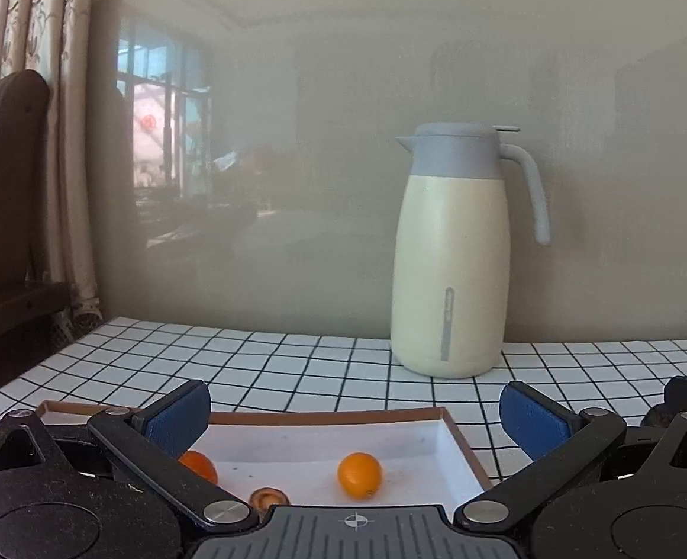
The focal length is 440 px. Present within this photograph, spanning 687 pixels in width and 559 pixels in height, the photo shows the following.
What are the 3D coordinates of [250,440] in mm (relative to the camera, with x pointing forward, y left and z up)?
(319, 72, -123)

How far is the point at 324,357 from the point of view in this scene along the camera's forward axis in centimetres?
53.3

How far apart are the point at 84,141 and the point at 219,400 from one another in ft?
1.599

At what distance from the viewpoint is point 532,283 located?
57.5cm

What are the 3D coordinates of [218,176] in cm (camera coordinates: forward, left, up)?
(61.0, 18.1, 14.8)

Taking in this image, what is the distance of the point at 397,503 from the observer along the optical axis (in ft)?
0.931

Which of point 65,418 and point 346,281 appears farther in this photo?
point 346,281

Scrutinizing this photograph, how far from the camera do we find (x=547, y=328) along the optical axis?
58.5 centimetres

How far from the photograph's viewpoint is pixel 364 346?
56.7 centimetres

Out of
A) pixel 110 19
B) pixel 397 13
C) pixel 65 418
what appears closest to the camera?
pixel 65 418

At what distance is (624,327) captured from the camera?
566mm

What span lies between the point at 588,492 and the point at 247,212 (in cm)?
59.8

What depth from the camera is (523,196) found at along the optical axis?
55.1 cm

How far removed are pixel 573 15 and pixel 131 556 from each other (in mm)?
691

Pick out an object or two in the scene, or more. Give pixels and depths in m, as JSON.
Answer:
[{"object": "shallow white tray", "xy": [460, 454], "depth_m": 0.281}]

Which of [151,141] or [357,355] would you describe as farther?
[151,141]

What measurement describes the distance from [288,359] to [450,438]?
0.864 feet

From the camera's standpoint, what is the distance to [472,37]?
51.3 cm
